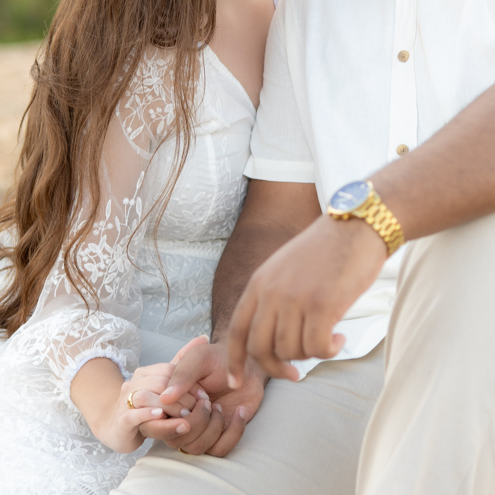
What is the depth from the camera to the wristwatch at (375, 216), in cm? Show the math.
Edge pixels: (334, 194), (404, 243)
Physical size across the line of sight ≈ 7.1 cm
Size in the image = √((404 - 334)² + (243 - 194)²) = 85 px
Focal length ≈ 3000 px
Distance = focal length · physical size / size in the image = 3000 · 7.1 / 85 = 250.6 cm
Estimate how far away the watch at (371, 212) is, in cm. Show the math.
Edge pixels: (334, 193), (404, 243)
Physical size across the line of sight ≈ 7.1 cm
Size in the image = √((404 - 334)² + (243 - 193)²) = 86 px
Distance = focal length · physical size / size in the image = 3000 · 7.1 / 86 = 247.7 cm
